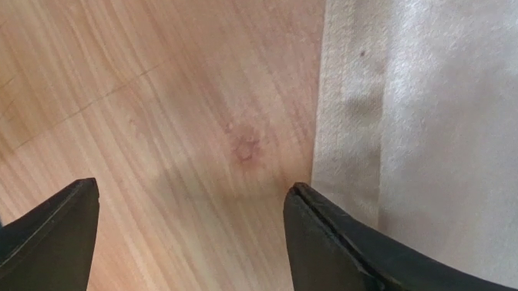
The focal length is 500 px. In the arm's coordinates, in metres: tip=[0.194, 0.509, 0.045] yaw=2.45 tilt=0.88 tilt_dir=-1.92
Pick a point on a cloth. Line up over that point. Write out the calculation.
Cloth: pixel (502, 108)
Spot straight below the gripper: (216, 180)
Error right in the image ≈ 0.084 m
Error up in the image ≈ 0.025 m
Image right, in the arm's axes = (cos(yaw), sin(yaw)) = (cos(2.45), sin(2.45)) = (-0.770, 0.638)
Image up, in the arm's axes = (-sin(yaw), cos(yaw)) = (-0.638, -0.770)
Move = error right · image right + error up · image up = 0.084 · (-0.770, 0.638) + 0.025 · (-0.638, -0.770) = (-0.081, 0.034) m
New position = tip + move = (0.194, 0.509) + (-0.081, 0.034) = (0.113, 0.543) m
Distance to move = √((-0.081)² + 0.034²) = 0.088 m
Lined up already (within 0.02 m)? 0.088 ≥ 0.02, so no
